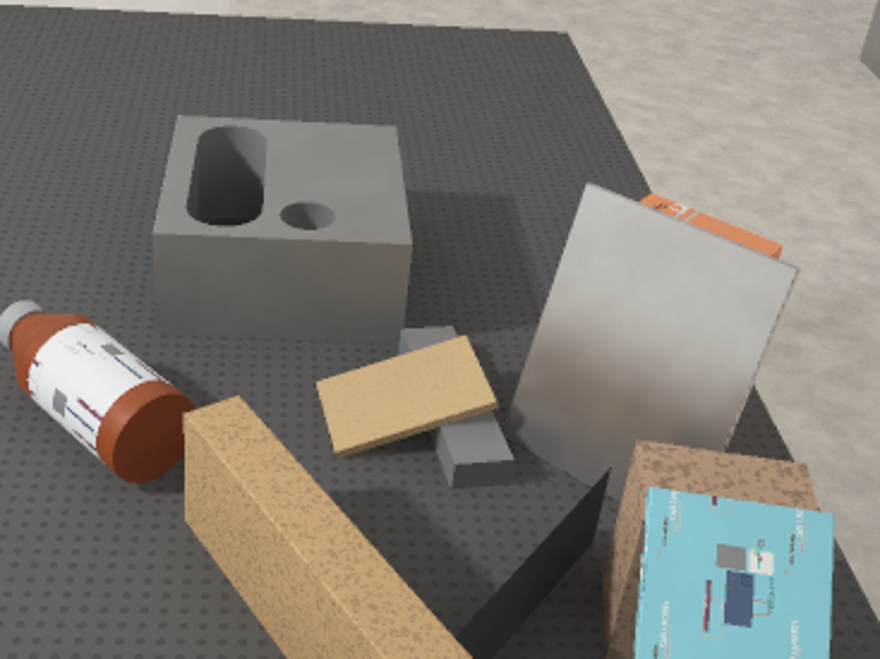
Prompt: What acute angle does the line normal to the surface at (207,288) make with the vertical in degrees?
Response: 90

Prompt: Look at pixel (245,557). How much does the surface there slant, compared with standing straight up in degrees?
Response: 0

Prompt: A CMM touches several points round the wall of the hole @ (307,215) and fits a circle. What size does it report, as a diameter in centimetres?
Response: 3

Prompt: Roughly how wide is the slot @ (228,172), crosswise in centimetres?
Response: 5

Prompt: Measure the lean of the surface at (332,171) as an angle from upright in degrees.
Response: 90

